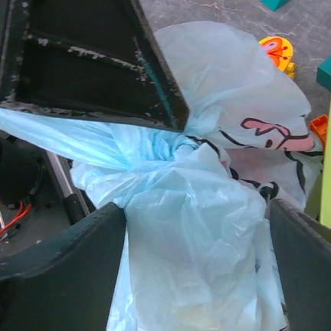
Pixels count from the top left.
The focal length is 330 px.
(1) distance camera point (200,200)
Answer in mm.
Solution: 138
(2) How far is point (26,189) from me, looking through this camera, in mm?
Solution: 363
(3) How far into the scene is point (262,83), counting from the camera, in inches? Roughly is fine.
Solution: 7
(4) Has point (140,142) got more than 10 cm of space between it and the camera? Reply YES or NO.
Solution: YES.
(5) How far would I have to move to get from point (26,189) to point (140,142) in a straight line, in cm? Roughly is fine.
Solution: 24
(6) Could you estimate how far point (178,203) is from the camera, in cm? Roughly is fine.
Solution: 14
